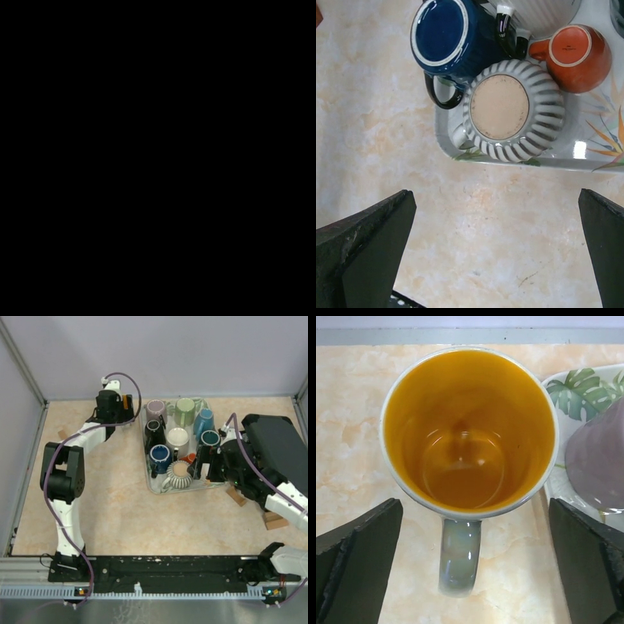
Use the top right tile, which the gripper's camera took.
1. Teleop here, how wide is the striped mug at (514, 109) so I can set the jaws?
Around 0.096 m across.
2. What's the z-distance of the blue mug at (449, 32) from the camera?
I'd say 0.265 m.
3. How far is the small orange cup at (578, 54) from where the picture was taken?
About 0.244 m.
